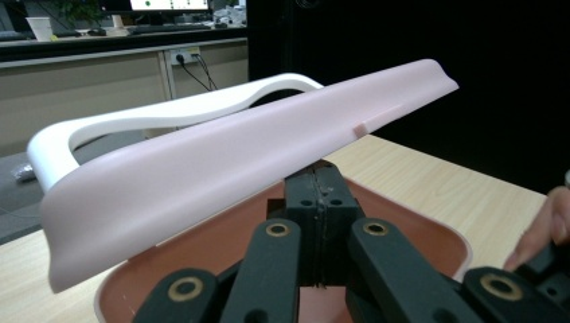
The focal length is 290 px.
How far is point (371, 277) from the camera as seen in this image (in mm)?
60

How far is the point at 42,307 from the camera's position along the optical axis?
299 millimetres

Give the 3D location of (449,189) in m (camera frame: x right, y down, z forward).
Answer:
(0.272, 0.045, 0.478)

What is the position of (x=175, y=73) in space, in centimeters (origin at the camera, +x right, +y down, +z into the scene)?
(-57.1, -46.3, 151.7)

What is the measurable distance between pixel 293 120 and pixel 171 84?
1.593m

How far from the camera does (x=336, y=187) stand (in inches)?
3.51

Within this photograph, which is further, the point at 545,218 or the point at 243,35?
the point at 243,35

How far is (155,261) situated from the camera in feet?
0.677

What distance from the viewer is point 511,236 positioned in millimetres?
386

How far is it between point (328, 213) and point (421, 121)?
113.1 centimetres

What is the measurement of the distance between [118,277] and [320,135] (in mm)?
169

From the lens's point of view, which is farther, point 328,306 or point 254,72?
point 254,72

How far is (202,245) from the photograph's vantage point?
9.16 inches

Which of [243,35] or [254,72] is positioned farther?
[254,72]

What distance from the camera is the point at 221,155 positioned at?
0.085 meters

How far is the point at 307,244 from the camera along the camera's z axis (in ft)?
0.264

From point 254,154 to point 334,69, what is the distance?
4.227 ft

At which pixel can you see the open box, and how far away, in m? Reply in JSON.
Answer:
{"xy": [416, 222], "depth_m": 0.238}
